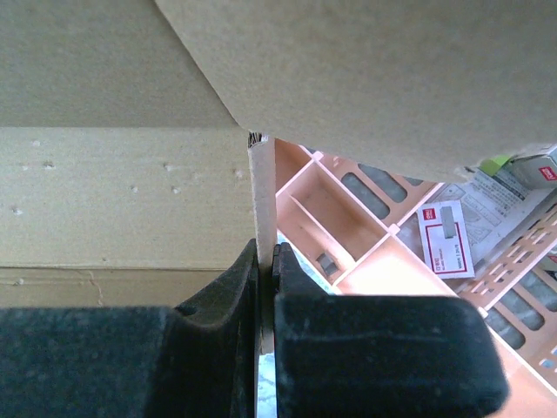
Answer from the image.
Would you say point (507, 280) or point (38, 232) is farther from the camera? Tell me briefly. Point (507, 280), I'd say.
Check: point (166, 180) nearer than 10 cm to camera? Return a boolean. False
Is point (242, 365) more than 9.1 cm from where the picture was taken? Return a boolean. False
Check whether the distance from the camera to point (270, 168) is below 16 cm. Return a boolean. True
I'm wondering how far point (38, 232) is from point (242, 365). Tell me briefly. It comes to 15.6 cm.
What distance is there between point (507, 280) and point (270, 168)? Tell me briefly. Approximately 22.3 cm.
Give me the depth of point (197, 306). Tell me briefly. Roughly 7.7 cm.
